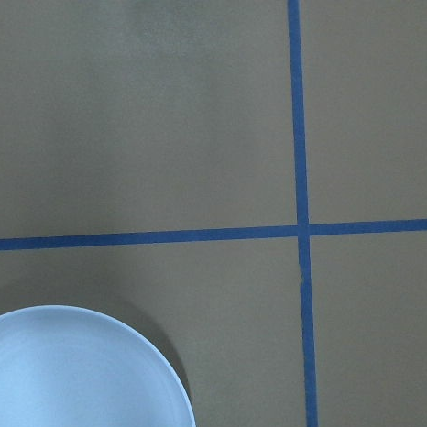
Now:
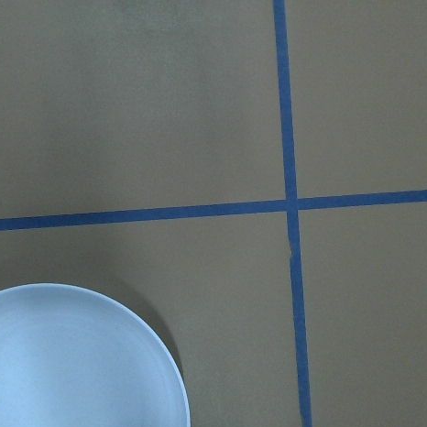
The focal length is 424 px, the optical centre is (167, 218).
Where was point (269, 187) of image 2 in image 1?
[281, 212]
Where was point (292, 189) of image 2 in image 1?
[304, 214]
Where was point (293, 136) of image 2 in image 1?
[306, 161]
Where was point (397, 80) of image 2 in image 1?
[410, 108]
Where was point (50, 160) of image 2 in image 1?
[63, 181]
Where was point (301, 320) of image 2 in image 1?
[311, 346]
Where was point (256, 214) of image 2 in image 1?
[267, 239]
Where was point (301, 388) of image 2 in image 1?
[309, 415]
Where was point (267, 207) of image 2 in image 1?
[278, 232]
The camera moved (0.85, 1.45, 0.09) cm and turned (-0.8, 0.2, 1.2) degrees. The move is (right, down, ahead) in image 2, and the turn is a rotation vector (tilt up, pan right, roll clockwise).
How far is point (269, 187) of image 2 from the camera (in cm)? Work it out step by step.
Same point in image 1: (281, 212)
Lens distortion: small
Corrected for the turn = (281, 212) rotated by (0.8, -0.2, -1.2) degrees = (279, 204)
Disparity in y = 204 - 187 = 17 px
Pixels from centre = 204 - 218 = -14 px
Depth = (focal length * move down - pixels from centre * move ahead) / disparity = (424 * 1.45 - (-14) * 0.09) / 17 = (614.8 - (-1.26)) / 17 = 616.06 / 17 = 36.2 cm
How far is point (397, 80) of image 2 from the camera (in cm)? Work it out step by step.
Same point in image 1: (410, 108)
Lens distortion: small
Corrected for the turn = (410, 108) rotated by (0.8, -0.2, -1.2) degrees = (407, 97)
Disparity in y = 97 - 80 = 17 px
Pixels from centre = 97 - 218 = -121 px
Depth = (focal length * move down - pixels from centre * move ahead) / disparity = (424 * 1.45 - (-121) * 0.09) / 17 = (614.8 - (-10.89)) / 17 = 625.69 / 17 = 36.8 cm
